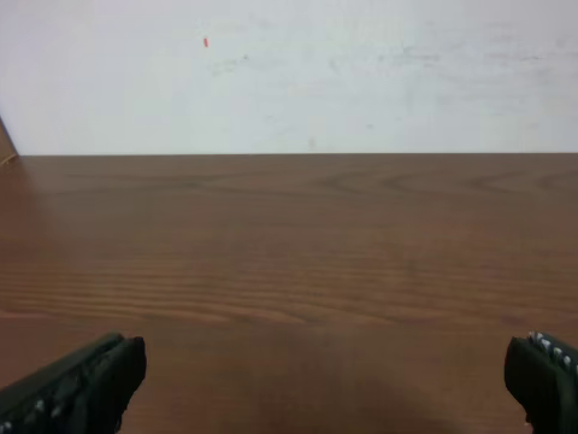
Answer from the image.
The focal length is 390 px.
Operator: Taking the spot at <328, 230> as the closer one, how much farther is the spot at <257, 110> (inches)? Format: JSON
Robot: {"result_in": 6.5}
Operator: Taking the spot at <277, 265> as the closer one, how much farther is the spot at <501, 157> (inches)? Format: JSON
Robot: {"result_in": 6.6}
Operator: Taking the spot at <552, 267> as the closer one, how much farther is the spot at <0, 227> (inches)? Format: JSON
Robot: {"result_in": 6.0}
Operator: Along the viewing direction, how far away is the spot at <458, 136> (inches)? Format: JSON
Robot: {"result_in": 22.4}
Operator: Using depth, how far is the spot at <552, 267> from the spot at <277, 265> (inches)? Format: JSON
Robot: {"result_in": 10.4}
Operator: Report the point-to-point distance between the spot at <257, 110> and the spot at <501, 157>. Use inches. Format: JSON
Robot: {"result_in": 14.7}
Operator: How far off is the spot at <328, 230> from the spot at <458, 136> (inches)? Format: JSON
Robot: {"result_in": 11.3}
